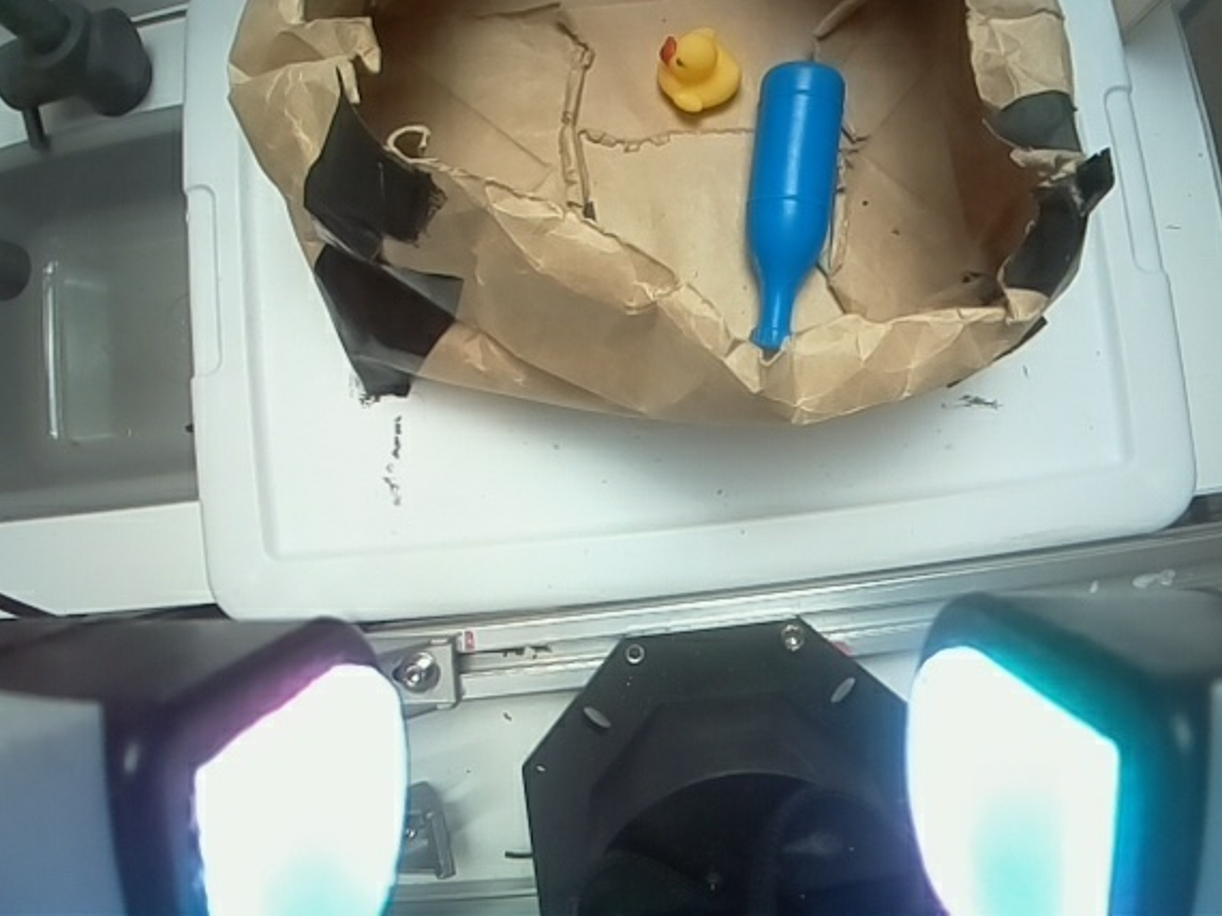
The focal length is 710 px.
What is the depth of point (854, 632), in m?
0.284
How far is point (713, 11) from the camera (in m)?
0.298
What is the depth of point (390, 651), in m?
0.284
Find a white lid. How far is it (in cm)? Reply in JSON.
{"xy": [625, 508], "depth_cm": 28.9}
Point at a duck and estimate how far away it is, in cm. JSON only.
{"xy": [698, 71], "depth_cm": 28.0}
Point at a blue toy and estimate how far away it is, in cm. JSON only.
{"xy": [792, 189], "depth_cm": 27.1}
